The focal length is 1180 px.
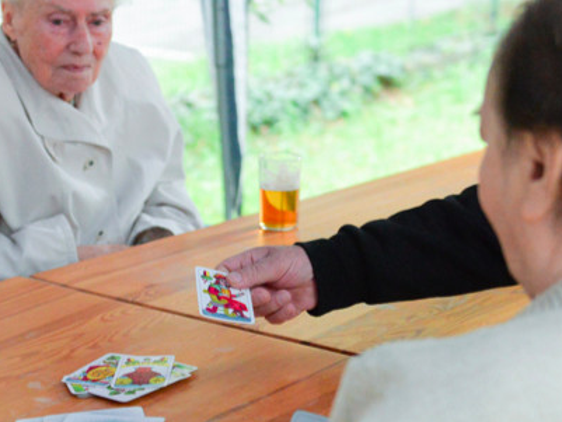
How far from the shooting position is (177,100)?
8.21 meters

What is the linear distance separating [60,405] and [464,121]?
289 inches

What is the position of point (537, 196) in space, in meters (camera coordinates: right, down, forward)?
(0.24, -0.01, 1.14)

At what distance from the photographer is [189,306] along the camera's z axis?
7.63 feet

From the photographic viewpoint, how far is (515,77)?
1.13 metres

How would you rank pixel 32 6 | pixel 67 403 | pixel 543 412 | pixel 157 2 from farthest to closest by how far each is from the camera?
pixel 157 2 > pixel 32 6 > pixel 67 403 > pixel 543 412

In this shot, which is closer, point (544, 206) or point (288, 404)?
point (544, 206)

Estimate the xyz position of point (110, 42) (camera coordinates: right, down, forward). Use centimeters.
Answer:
(-47, -46, 325)

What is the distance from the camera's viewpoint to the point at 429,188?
323 cm

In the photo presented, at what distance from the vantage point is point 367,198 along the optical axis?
3150 mm

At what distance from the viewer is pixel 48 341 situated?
210cm

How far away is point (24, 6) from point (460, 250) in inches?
52.9

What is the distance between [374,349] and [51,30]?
83.1 inches

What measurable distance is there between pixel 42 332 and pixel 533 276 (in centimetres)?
119

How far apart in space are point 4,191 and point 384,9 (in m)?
9.53

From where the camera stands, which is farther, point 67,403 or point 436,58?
point 436,58

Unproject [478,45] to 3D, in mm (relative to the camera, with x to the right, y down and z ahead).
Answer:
(1794, -1510, 10987)

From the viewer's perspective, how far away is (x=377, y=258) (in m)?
2.26

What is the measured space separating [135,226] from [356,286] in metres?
1.16

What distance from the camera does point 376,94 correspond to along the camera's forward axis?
31.4 ft

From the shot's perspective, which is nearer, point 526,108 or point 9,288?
point 526,108

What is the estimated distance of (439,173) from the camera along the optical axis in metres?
3.42

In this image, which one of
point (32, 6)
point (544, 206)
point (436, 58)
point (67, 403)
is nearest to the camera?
point (544, 206)
